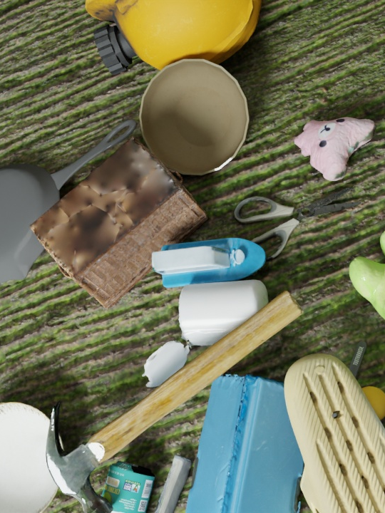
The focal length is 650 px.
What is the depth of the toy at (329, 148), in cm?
85.7
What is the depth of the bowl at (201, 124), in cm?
89.1
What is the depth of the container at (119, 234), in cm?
85.0
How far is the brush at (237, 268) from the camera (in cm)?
81.8
